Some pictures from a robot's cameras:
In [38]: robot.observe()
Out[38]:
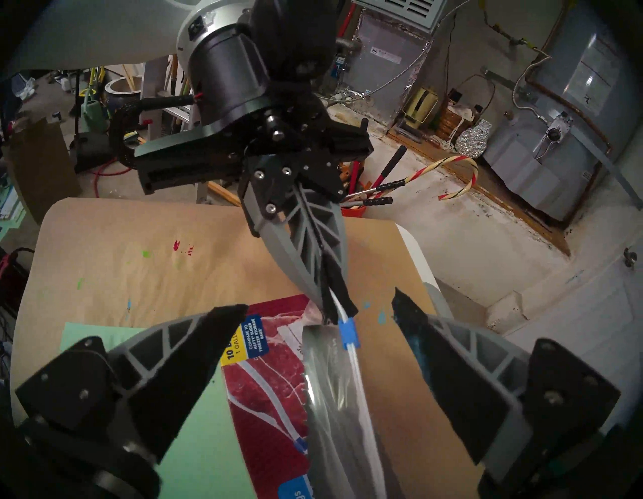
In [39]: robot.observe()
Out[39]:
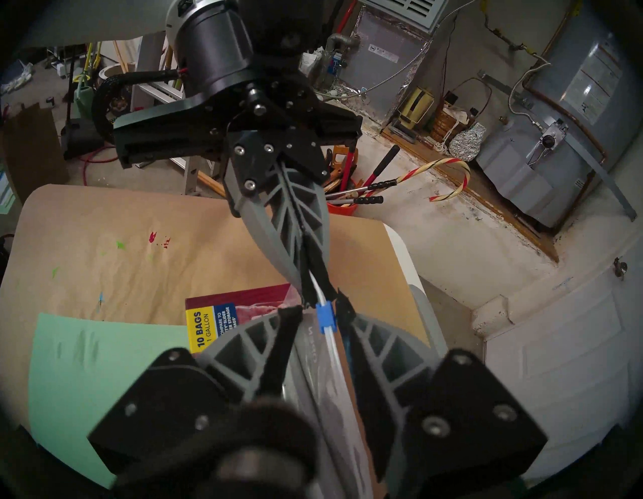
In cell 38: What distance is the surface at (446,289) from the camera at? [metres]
1.4 m.
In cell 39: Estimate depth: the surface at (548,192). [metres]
1.0 m.
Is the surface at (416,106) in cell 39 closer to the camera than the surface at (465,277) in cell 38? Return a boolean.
True
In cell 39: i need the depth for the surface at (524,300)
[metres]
1.2 m.
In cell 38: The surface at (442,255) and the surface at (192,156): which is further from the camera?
The surface at (442,255).
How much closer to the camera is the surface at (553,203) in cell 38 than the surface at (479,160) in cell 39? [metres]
0.2 m.
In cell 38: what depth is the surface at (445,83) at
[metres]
1.3 m.
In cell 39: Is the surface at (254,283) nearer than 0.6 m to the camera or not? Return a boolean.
True
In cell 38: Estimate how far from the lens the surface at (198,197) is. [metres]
1.3 m.
